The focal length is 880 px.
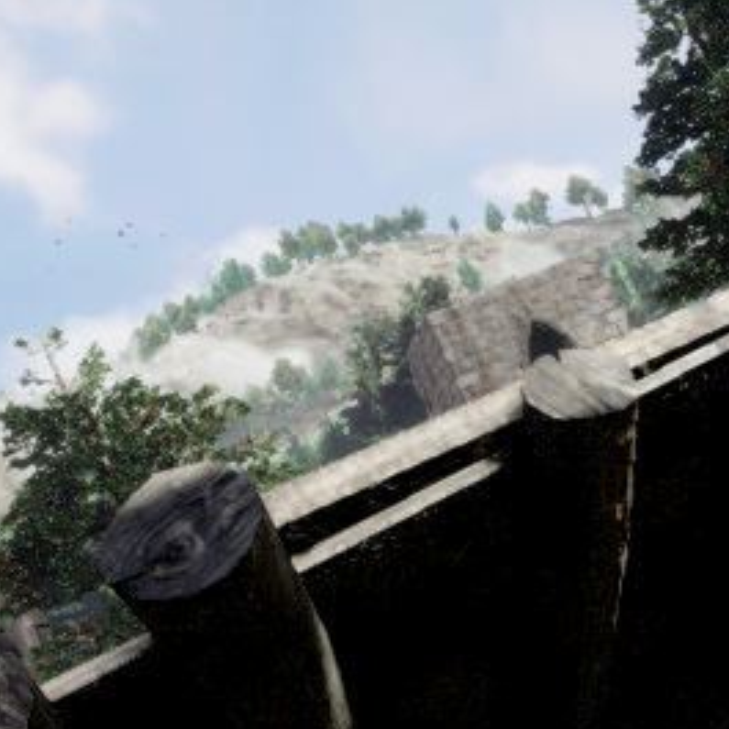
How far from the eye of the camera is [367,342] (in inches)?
2621

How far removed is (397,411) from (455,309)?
39.4 m

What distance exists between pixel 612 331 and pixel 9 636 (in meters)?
17.7

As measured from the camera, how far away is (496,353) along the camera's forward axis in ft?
85.9

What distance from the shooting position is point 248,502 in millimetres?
1643

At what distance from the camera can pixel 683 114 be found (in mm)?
16243

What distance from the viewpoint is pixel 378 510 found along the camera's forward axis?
2.14m

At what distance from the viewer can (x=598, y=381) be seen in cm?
201

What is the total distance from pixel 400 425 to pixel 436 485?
208ft

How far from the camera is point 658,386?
7.36ft

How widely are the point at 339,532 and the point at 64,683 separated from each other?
0.61 metres

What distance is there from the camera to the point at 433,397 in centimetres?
2901

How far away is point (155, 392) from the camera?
15.3 m

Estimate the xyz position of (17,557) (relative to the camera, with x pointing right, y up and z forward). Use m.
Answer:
(-4.32, -2.49, 12.93)

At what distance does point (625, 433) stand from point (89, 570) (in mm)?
12739

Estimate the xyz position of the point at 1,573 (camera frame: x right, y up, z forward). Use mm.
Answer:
(-4538, -2710, 12999)

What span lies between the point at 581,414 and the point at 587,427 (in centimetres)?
4

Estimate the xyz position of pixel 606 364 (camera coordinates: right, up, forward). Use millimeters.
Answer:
(597, 4, 2064)
